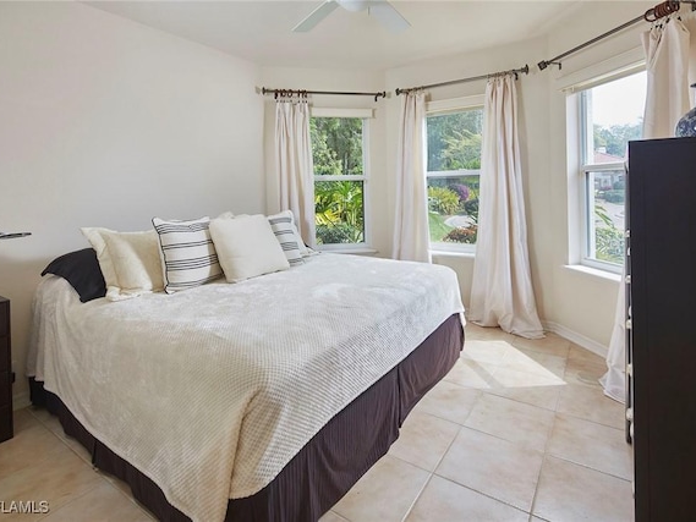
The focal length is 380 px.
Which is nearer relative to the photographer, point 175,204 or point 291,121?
point 175,204

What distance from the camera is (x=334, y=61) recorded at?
11.8 feet

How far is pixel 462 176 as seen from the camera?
368cm

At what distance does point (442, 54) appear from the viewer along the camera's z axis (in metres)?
3.46

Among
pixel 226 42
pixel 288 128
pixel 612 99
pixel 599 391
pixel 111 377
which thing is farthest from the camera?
pixel 288 128

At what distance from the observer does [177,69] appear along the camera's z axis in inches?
118

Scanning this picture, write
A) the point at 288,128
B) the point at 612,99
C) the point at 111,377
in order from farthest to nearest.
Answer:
the point at 288,128, the point at 612,99, the point at 111,377

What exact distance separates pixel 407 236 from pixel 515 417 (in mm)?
2082

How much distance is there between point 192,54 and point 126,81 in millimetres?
644

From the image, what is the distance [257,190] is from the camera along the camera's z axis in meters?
3.67

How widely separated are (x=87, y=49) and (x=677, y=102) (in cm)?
350

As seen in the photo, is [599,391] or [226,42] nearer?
[599,391]

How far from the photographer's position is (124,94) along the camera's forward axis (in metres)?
2.69

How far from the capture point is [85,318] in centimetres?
182

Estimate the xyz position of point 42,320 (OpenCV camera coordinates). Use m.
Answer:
(-1.68, 0.33, 2.12)

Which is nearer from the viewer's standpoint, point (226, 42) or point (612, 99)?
point (612, 99)

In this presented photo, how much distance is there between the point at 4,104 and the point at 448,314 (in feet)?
9.48

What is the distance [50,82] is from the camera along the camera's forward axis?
235 cm

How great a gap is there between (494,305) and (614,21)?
7.17 feet

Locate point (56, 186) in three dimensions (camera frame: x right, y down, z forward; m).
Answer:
(-1.81, -0.47, 2.40)

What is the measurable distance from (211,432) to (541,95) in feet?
11.1

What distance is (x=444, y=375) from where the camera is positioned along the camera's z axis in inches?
98.0

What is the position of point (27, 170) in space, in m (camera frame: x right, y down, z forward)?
(-1.89, -0.53, 2.27)
